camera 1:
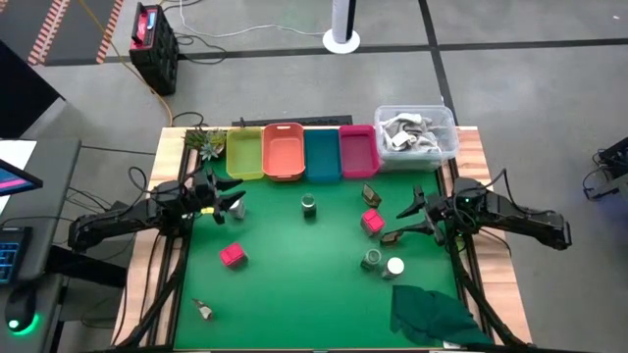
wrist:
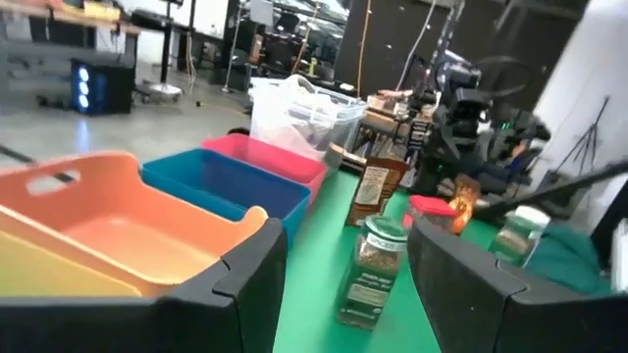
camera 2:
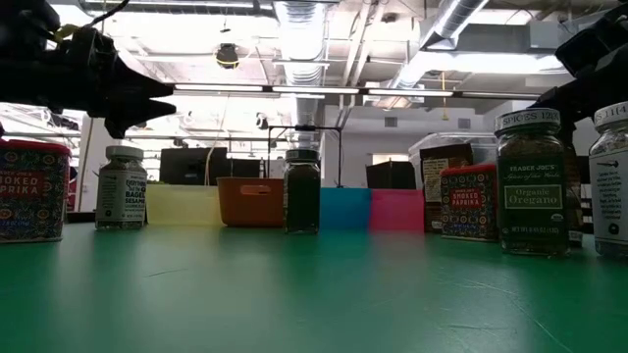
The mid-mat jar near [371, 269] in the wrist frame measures 4.4 centimeters across.
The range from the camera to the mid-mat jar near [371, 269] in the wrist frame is 29.4 centimeters.
